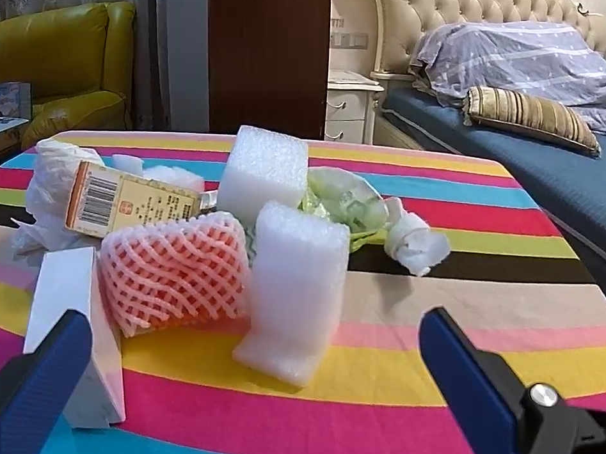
(1) is the foam block at (265, 167) thinner than 1.5 inches across
Return a boolean.
Solution: false
(2) distance camera the white box at (66, 282)
(Unit: inches)
Solution: 8.1 inches
(3) What's the distance between the yellow armchair at (73, 54) and the foam block at (265, 167), in inches?
Solution: 59.9 inches
(4) What's the distance to the foam block at (265, 167) from the camera position, in inches?
Solution: 11.8 inches
